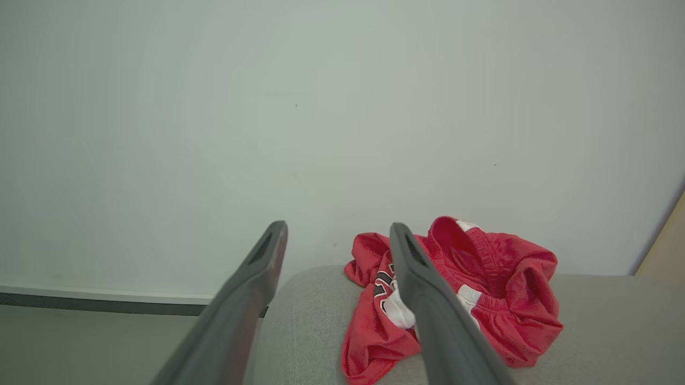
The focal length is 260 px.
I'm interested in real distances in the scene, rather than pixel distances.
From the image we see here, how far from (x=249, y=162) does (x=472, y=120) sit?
22.07 inches

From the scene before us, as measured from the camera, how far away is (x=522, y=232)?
82.3cm

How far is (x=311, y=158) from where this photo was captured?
0.621 metres

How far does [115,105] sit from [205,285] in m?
0.468

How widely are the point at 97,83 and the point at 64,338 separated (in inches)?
23.06

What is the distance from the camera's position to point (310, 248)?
71.7cm

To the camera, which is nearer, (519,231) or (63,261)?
(63,261)

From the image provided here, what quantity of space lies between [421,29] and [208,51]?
0.444 metres

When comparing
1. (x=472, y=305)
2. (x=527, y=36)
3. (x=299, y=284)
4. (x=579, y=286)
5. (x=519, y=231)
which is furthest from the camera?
(x=519, y=231)

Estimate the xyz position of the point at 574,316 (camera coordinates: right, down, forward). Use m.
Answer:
(0.371, 0.165, 0.393)

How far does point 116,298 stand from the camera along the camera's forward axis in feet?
2.158

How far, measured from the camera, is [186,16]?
475mm

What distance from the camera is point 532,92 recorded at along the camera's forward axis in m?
0.650

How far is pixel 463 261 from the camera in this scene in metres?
0.357

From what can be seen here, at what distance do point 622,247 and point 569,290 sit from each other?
2.739 ft

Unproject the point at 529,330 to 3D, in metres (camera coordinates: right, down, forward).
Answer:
(0.191, 0.119, 0.254)

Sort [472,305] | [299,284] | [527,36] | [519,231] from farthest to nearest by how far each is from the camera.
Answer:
[519,231] > [527,36] > [299,284] > [472,305]

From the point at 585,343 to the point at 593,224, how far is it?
791 mm

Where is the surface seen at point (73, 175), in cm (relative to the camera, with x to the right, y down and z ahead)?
(-58.2, -8.1, 54.2)

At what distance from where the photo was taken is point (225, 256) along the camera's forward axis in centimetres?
68.1

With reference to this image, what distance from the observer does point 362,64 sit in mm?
561

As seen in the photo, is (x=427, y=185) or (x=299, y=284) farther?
(x=427, y=185)

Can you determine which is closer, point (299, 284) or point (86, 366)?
point (299, 284)
